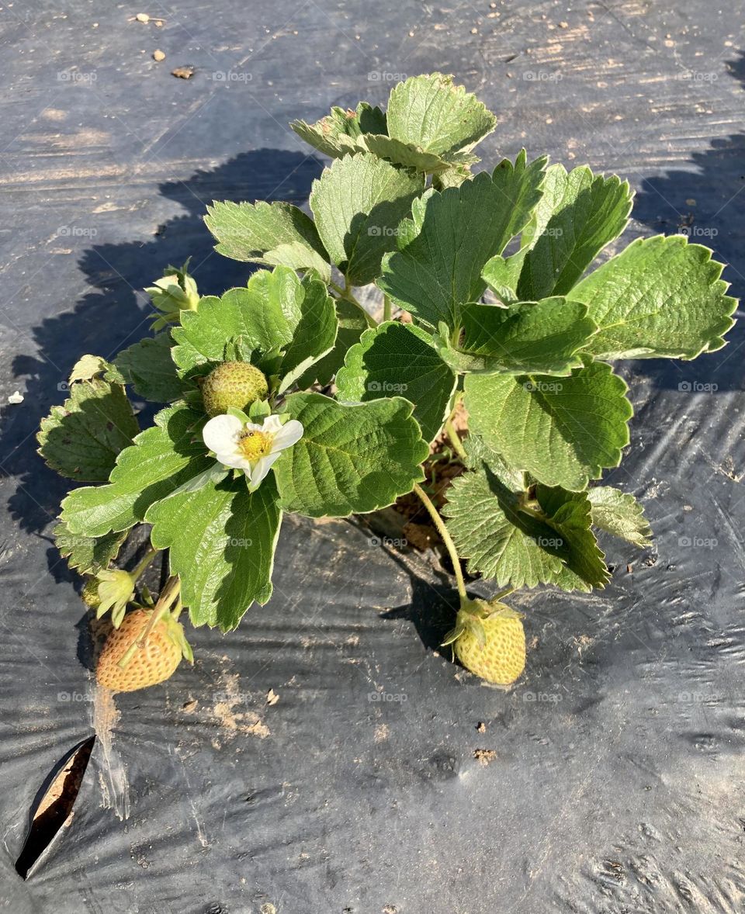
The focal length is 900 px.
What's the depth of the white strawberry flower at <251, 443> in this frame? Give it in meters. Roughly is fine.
It's roughly 0.24 m from the lens.

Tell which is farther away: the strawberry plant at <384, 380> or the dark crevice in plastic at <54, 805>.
I think the dark crevice in plastic.

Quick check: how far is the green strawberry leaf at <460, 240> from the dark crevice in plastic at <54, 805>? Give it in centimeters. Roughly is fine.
Somewhere around 23 cm.

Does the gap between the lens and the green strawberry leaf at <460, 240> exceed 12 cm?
Yes

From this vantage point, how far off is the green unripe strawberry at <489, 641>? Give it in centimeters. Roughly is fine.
Maybe 31 cm.

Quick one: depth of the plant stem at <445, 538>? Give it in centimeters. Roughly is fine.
30 cm, roughly.

